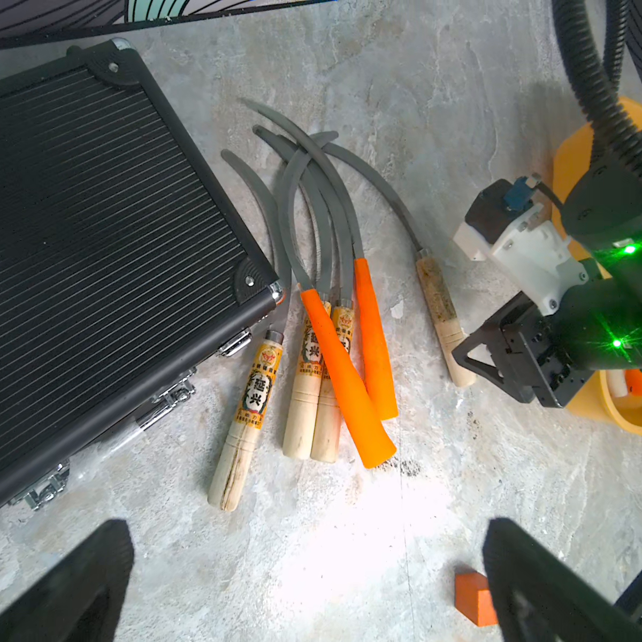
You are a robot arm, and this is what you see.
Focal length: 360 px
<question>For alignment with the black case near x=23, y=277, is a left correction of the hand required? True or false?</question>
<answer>true</answer>
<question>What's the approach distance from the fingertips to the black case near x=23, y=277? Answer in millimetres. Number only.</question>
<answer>142</answer>
